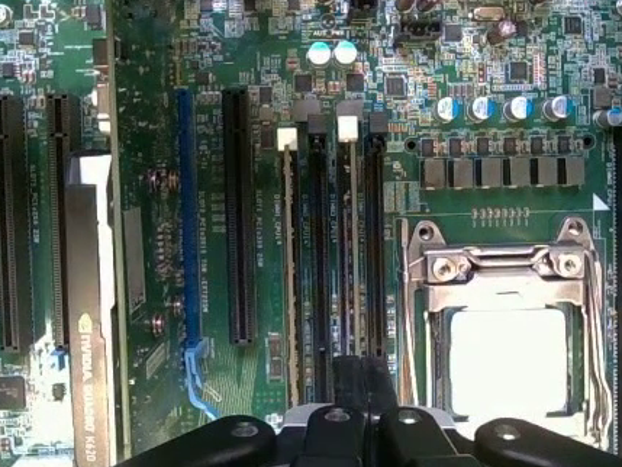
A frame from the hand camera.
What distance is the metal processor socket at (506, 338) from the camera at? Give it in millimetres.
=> 207 mm
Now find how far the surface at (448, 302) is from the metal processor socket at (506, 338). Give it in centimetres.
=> 2.5 cm
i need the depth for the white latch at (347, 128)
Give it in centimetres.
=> 18.8 cm
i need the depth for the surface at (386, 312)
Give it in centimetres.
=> 21.1 cm
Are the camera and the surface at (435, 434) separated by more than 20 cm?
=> no
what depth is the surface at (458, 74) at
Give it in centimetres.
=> 20.5 cm
